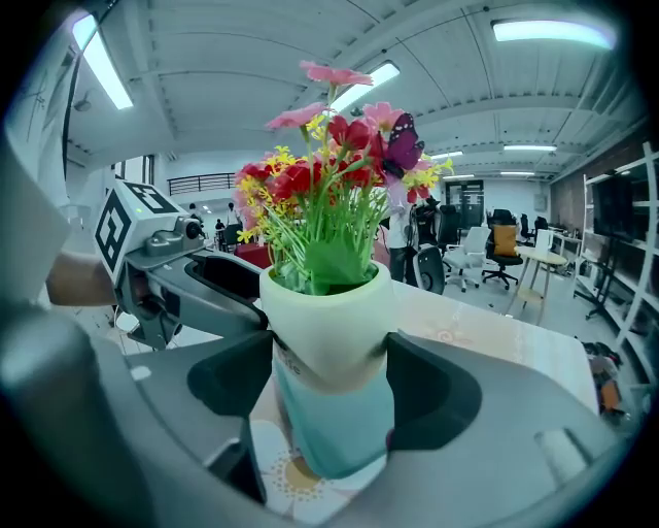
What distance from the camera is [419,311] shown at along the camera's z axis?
1.141 ft

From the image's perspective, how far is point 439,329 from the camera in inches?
10.88

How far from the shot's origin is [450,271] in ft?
6.888

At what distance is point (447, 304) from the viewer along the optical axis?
1.152 ft

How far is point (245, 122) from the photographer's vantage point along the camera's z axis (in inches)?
74.16

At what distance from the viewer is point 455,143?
230.6 centimetres

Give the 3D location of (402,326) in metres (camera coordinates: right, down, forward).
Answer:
(0.156, 0.149, 0.308)

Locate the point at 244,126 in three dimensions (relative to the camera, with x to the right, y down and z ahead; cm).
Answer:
(-146.8, -224.2, 198.5)

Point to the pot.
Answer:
[327,315]

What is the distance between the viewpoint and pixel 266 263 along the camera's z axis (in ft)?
5.243

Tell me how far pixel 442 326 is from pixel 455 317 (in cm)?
5.5

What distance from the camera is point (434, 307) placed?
13.81 inches
